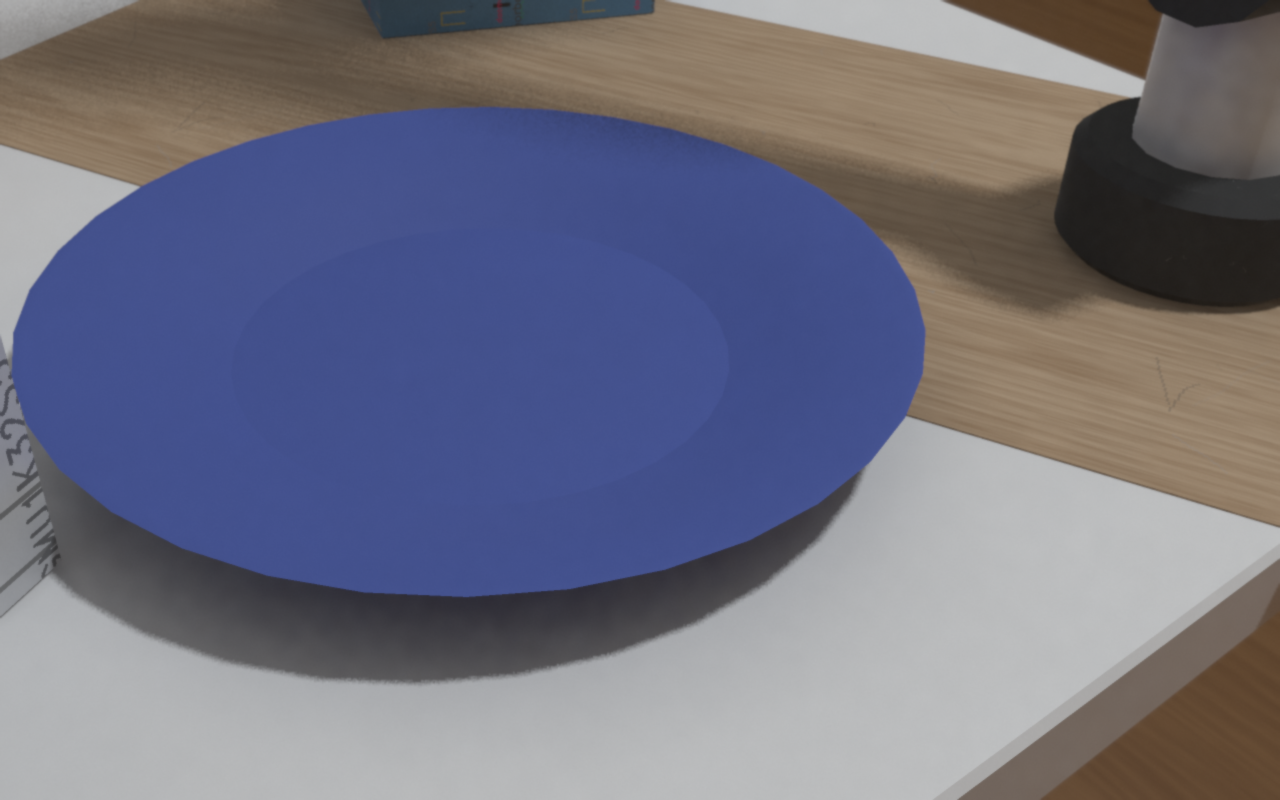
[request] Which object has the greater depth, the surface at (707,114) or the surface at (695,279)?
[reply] That's the surface at (707,114).
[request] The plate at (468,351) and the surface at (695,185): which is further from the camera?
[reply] I think the surface at (695,185).
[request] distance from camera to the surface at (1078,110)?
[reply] Estimated at 0.522 m.
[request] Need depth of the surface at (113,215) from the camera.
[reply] Looks like 0.385 m.
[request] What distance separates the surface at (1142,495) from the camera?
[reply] 0.338 m.
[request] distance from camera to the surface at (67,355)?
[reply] Depth: 0.335 m.
